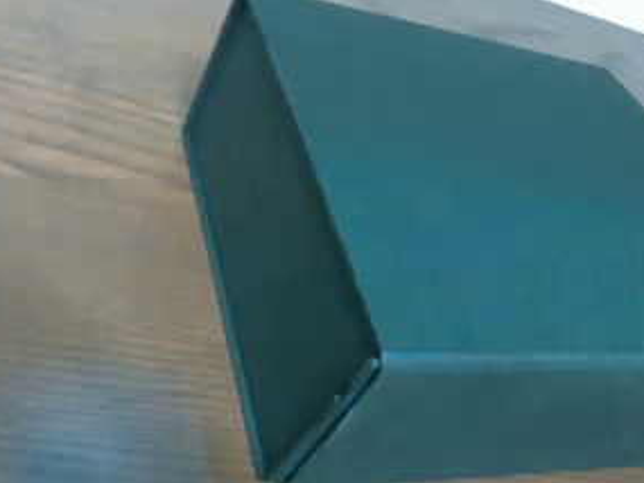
Estimate how far from the lens the spot at pixel 114,301 is.
1: 19 centimetres
2: 27 centimetres
3: 13 centimetres
4: 9 centimetres
2
Give me the range from the camera to the spot at pixel 525,466.
1: 14 centimetres
2: 6 centimetres
3: 29 centimetres
3
Between the spot at pixel 114,301 and the spot at pixel 220,197, how far is it?
1: 4 centimetres
2: 7 centimetres
2
Which sits further from the lens, the spot at pixel 378,152 or the spot at pixel 500,16?
1: the spot at pixel 378,152
2: the spot at pixel 500,16
2
How far back from the lens is the spot at pixel 577,161?
1: 66 centimetres
2: 45 centimetres
3: 97 centimetres
4: 31 centimetres
4
